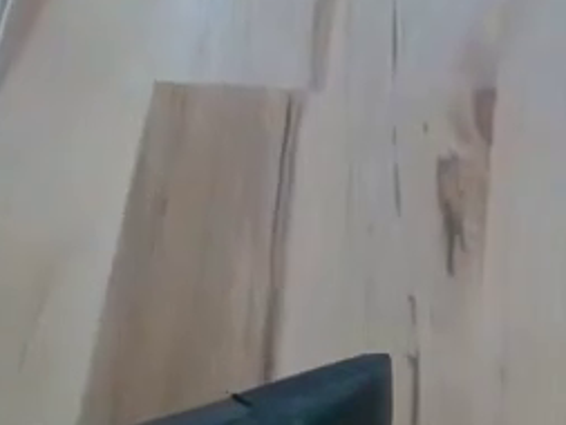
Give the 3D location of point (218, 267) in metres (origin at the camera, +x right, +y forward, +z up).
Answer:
(-0.014, 0.182, -0.013)

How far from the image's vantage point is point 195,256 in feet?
0.605

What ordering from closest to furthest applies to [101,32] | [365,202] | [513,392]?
[513,392]
[365,202]
[101,32]

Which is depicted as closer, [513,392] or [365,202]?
[513,392]

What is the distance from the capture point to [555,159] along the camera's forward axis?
0.172 meters

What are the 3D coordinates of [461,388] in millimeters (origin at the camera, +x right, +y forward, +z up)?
(40, 158, -39)

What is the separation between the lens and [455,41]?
0.190 meters

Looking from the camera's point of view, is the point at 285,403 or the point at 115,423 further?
the point at 115,423

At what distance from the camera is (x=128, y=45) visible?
0.693 ft

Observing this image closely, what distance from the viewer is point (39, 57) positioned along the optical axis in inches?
8.51

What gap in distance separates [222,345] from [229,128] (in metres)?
0.056

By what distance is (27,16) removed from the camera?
222 mm

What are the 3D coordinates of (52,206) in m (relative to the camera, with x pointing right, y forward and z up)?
(-0.055, 0.198, 0.001)

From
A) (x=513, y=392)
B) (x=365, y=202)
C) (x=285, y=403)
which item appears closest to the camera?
(x=285, y=403)

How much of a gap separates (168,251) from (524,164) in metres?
0.089

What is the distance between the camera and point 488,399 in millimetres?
155

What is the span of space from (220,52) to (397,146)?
5.5 centimetres

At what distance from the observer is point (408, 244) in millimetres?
173

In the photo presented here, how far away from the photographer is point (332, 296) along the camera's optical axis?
17.3 centimetres

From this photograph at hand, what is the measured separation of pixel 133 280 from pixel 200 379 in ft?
0.098

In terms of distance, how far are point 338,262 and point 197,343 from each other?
37 mm

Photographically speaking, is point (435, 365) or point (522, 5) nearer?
point (435, 365)
